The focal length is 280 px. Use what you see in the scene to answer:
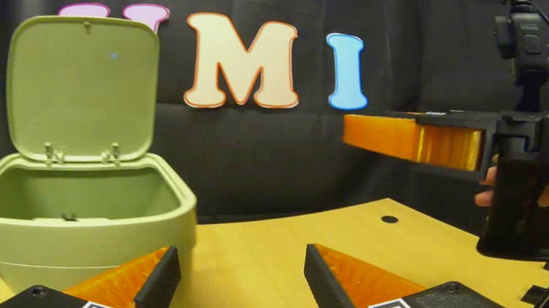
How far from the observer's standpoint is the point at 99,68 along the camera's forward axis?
0.238 meters

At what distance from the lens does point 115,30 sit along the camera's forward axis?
0.753 feet

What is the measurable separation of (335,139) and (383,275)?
0.743 metres

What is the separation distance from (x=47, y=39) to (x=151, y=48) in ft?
0.424

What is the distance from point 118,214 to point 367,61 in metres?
0.846

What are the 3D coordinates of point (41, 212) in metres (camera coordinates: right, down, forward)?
(-0.297, 0.105, 0.247)

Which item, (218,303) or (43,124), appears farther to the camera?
(218,303)

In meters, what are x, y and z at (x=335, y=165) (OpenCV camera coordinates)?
(0.196, 0.045, 0.855)

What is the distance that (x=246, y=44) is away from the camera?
0.637 metres

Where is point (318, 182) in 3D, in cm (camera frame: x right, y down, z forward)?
(14.3, 10.5, 85.0)

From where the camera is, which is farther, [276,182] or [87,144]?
[276,182]

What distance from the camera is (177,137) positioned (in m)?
0.637

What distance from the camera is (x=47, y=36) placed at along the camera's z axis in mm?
184

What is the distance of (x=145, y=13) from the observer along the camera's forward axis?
50.6cm

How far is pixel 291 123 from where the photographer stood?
29.55 inches

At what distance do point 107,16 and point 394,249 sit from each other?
0.919m

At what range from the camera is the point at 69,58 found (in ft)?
0.698

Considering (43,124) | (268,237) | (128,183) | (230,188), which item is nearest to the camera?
(43,124)

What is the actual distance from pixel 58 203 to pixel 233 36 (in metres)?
0.582

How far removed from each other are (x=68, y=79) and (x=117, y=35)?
0.081m

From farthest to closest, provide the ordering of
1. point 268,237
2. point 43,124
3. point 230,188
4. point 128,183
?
1. point 230,188
2. point 268,237
3. point 128,183
4. point 43,124

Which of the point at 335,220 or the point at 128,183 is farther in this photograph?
the point at 335,220

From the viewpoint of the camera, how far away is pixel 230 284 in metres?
0.419
